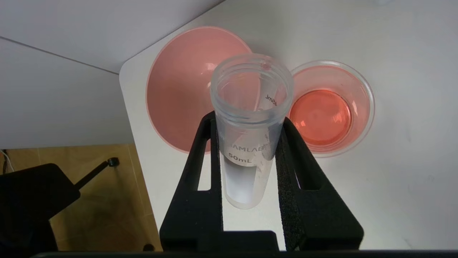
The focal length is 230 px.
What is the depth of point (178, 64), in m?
0.312
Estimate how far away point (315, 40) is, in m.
0.293
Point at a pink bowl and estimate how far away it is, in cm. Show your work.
Location: (198, 49)
Edge pixels: (156, 130), (220, 28)
Size in the image = √((220 - 156)² + (130 - 28)²) = 120 px
True size ≈ 14.4 cm
Depth = focal length · true size / size in the image = 230 · 14.4 / 120 = 27.6 cm
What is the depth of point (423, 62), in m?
0.250
